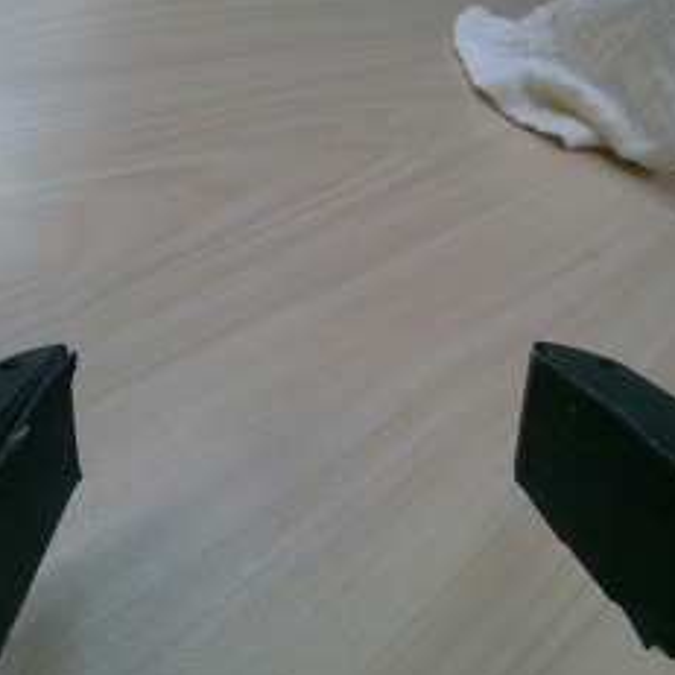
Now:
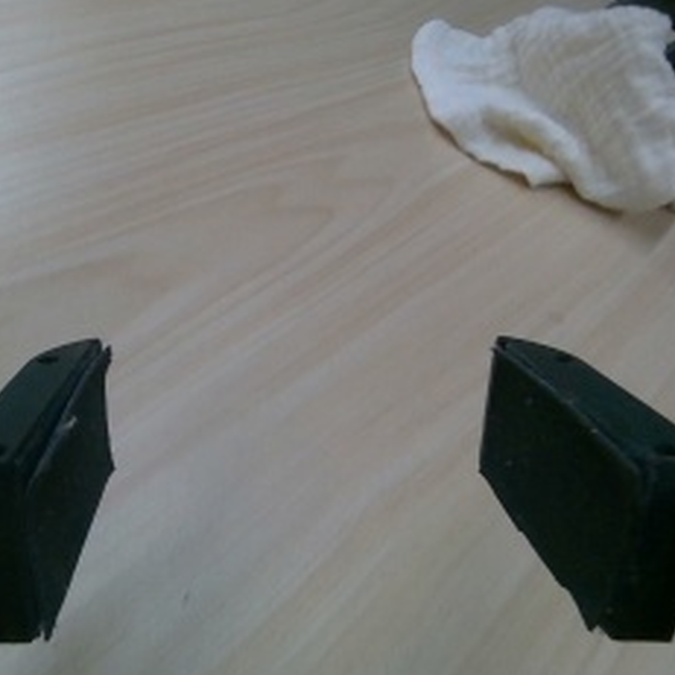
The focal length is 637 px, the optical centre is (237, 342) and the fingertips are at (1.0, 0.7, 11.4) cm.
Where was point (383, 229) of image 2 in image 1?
[429, 171]
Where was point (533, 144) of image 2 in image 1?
[570, 109]
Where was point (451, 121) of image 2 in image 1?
[492, 87]
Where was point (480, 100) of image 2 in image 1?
[521, 68]
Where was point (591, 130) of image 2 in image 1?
[630, 92]
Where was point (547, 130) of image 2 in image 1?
[586, 93]
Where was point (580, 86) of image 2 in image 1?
[622, 50]
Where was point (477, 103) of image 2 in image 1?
[518, 71]
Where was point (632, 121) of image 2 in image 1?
[673, 78]
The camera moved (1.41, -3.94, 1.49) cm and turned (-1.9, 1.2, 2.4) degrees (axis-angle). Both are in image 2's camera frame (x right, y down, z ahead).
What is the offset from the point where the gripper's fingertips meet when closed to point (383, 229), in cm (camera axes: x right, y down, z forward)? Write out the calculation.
In image 1: (429, 171)
Lens distortion: small
Corrected for the turn = (429, 171) rotated by (1.9, -1.2, -2.4) degrees = (409, 142)
Disparity in y = 142 - 229 = -87 px
Pixels from centre = 142 - 342 = -200 px
Depth = (focal length × move down - pixels from centre × move ahead) / disparity = (637 × (-3.94) - (-200) × 1.49) / (-87) = (-2509.78 - (-298)) / (-87) = -2211.78 / (-87) = 25.4 cm
Right of the camera = (x - centre x) × depth / focal length = (383 - 237) × 25.4 / 637 = 5.8 cm
Down from the camera = (y - centre y) × depth / focal length = (229 - 342) × 25.4 / 637 = -4.5 cm
From the fingertips = (right, down, depth) - fingertips = (5.8, -4.5, 25.4) - (1.0, 0.7, 11.4) = (4.8, -5.2, 14.0) cm
Is that point where the fingertips would close? no
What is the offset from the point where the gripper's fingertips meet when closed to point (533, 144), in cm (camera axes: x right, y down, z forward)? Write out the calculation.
In image 1: (570, 109)
Lens distortion: small
Corrected for the turn = (570, 109) rotated by (1.9, -1.2, -2.4) degrees = (547, 74)
Disparity in y = 74 - 144 = -70 px
Pixels from centre = 74 - 342 = -268 px
Depth = (focal length × move down - pixels from centre × move ahead) / disparity = (637 × (-3.94) - (-268) × 1.49) / (-70) = (-2509.78 - (-399.32)) / (-70) = -2110.46 / (-70) = 30.1 cm
Right of the camera = (x - centre x) × depth / focal length = (533 - 237) × 30.1 / 637 = 14.0 cm
Down from the camera = (y - centre y) × depth / focal length = (144 - 342) × 30.1 / 637 = -9.4 cm
From the fingertips = (right, down, depth) - fingertips = (14.0, -9.4, 30.1) - (1.0, 0.7, 11.4) = (13.0, -10.1, 18.7) cm
Is that point where the fingertips would close? no
